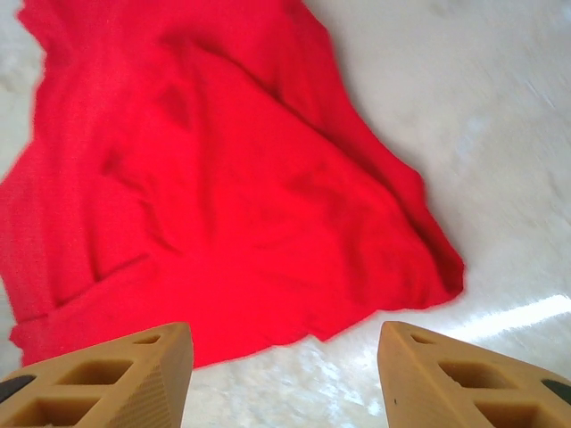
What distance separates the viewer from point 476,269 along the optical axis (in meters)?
0.195

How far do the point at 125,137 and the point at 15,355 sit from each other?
0.497 meters

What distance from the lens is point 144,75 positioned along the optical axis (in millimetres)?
297

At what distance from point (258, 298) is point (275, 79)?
0.516 feet

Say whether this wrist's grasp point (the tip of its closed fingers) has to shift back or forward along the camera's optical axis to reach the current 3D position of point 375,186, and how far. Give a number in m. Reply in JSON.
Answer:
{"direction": "forward", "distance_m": 0.112}

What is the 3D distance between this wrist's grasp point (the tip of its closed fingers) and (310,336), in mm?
178

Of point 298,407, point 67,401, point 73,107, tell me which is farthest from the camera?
point 73,107

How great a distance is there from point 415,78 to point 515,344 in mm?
157

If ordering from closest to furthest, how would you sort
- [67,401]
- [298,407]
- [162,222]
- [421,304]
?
[67,401] → [421,304] → [298,407] → [162,222]

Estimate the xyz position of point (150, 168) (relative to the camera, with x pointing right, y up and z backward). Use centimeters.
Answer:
(-11.6, 3.7, -30.5)

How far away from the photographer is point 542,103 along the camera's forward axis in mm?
167

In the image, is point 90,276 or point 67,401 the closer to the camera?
point 67,401

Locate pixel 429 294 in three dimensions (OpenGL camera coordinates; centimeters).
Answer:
(8.3, -4.7, -19.8)

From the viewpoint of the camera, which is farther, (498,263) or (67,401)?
(498,263)

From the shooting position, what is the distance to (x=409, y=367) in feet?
0.239

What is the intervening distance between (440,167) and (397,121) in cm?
3.6

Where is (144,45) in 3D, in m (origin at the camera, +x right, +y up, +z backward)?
(-0.115, 0.138, -0.290)

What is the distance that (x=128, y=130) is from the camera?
313 mm

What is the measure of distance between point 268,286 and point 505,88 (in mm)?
189

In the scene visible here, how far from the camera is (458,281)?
0.643 feet

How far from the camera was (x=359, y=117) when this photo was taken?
8.43 inches

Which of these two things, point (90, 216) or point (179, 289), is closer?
point (179, 289)

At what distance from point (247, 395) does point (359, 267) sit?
0.571 ft

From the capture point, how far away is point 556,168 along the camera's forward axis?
0.169 metres

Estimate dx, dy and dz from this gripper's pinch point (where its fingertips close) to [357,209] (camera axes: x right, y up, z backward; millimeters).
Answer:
(44, 35, -120)

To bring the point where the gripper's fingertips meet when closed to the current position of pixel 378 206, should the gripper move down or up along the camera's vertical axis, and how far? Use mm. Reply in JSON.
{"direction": "up", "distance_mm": 37}

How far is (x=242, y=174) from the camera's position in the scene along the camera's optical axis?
0.831 feet
